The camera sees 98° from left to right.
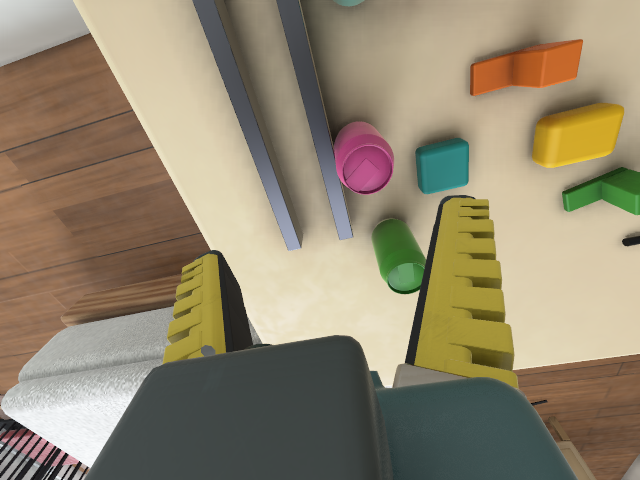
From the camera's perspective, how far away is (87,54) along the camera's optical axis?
0.907m

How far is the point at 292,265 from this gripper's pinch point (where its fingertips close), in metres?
0.228

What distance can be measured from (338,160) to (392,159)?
4.1cm

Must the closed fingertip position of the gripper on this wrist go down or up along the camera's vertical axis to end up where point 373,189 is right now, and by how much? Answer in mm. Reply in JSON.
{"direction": "up", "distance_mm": 44}

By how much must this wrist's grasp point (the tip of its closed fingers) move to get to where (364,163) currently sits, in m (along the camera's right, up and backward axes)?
(0.028, 0.061, -0.063)

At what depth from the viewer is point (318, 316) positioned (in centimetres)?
41.3

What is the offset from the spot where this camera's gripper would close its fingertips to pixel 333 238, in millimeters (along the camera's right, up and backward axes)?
(12, 6, -200)

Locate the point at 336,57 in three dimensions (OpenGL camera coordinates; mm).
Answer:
(15, 161, -246)

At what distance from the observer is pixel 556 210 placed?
12.49 inches

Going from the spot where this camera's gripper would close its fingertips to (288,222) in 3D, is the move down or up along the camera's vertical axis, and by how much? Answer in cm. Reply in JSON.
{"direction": "up", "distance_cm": 2.3}

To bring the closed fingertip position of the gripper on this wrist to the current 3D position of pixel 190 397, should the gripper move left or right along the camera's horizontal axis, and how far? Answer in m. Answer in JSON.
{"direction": "left", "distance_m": 0.020}

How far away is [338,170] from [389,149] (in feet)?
0.135

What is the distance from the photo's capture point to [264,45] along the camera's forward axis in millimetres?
242

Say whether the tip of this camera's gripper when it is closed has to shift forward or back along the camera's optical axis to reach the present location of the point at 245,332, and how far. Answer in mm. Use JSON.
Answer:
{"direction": "back", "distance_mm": 30}

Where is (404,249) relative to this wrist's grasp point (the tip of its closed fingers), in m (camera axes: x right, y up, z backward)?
(0.074, -0.005, -0.118)

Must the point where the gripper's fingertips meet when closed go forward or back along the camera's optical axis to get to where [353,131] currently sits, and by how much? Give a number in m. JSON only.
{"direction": "forward", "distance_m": 0.084}

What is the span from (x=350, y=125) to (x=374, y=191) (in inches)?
3.04

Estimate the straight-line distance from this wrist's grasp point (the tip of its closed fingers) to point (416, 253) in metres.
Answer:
0.145

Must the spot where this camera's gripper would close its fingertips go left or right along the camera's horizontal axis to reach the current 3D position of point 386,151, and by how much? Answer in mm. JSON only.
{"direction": "right", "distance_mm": 43}

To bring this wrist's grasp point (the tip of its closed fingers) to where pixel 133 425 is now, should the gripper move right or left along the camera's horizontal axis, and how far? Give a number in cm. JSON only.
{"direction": "left", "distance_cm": 2.7}
